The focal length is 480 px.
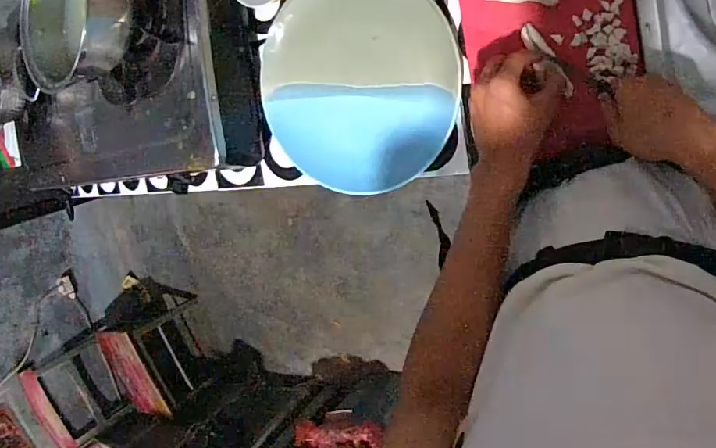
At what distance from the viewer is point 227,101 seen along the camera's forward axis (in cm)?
63.4

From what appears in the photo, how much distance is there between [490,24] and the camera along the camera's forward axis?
456 mm

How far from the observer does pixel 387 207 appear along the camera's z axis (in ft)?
5.017

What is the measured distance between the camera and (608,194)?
0.379m

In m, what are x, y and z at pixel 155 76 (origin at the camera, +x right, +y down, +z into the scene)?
(-0.270, -0.169, 0.561)

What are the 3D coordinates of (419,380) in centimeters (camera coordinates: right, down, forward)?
(4.6, 13.5, 39.8)

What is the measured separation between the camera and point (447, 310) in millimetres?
407

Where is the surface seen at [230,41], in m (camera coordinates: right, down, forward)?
(-0.181, -0.230, 0.596)

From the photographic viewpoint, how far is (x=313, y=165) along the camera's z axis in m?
0.602

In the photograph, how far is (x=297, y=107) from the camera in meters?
0.589

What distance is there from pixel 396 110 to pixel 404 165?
0.063 metres

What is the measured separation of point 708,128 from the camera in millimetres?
287

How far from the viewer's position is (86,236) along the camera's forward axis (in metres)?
2.017
